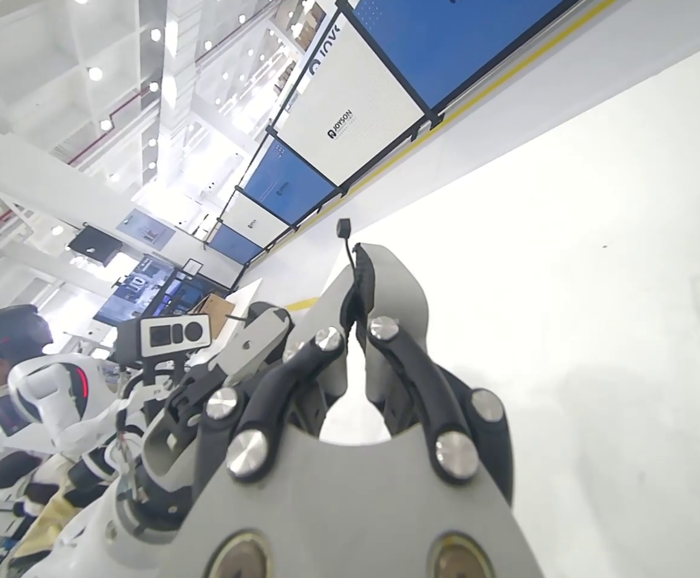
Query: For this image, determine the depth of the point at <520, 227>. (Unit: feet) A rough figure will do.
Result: 1
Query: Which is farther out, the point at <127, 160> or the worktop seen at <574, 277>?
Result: point at <127, 160>
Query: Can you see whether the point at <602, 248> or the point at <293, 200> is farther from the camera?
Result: point at <293, 200>
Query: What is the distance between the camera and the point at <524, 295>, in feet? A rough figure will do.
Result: 1
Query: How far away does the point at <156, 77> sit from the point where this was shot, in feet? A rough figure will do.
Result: 14
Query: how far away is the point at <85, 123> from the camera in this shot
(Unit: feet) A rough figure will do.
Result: 12
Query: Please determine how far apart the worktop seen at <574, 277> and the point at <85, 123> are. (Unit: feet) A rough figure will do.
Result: 19
